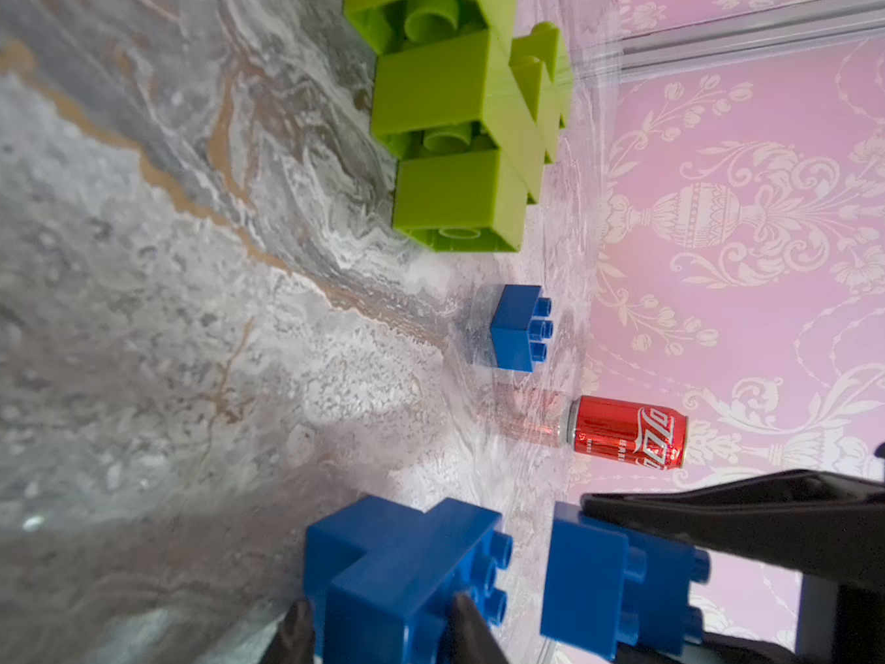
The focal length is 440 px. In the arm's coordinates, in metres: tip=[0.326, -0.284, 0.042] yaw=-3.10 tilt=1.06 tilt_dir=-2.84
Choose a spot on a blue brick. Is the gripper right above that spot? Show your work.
Blue brick: pixel (620, 578)
Where the gripper would land: (383, 617)
Offset right in the picture ≈ 0.052 m
Offset up in the picture ≈ -0.009 m, ignoring height (the point only appears above the landing spot because of the viewpoint)
Picture right, in the arm's axes = (cos(yaw), sin(yaw)) = (cos(-3.10), sin(-3.10)) = (-0.999, -0.042)
Picture up, in the arm's axes = (-sin(yaw), cos(yaw)) = (0.042, -0.999)
Move = offset right × picture right + offset up × picture up = 0.052 × (-0.999, -0.042) + (-0.009) × (0.042, -0.999) = (-0.052, 0.007) m
Target = tip + move = (0.326, -0.284) + (-0.052, 0.007) = (0.274, -0.277) m
Distance to move = √((-0.052)² + 0.007²) = 0.052 m
Lined up (within 0.02 m)? 0.052 ≥ 0.02, so no
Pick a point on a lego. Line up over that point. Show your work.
Lego: pixel (520, 330)
Where the gripper would land: (383, 617)
Offset right in the picture ≈ 0.155 m
Offset up in the picture ≈ 0.036 m
Picture right, in the arm's axes = (cos(yaw), sin(yaw)) = (cos(-3.10), sin(-3.10)) = (-0.999, -0.042)
Picture up, in the arm's axes = (-sin(yaw), cos(yaw)) = (0.042, -0.999)
Move = offset right × picture right + offset up × picture up = 0.155 × (-0.999, -0.042) + 0.036 × (0.042, -0.999) = (-0.153, -0.042) m
Target = tip + move = (0.326, -0.284) + (-0.153, -0.042) = (0.173, -0.326) m
Distance to move = √((-0.153)² + (-0.042)²) = 0.159 m
Lined up already (within 0.02 m)? 0.159 ≥ 0.02, so no
